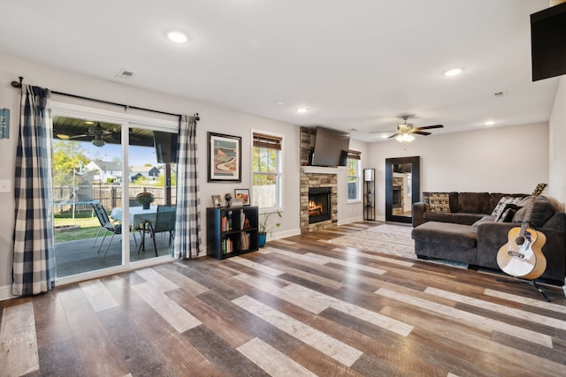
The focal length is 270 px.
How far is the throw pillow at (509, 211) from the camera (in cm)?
371.1
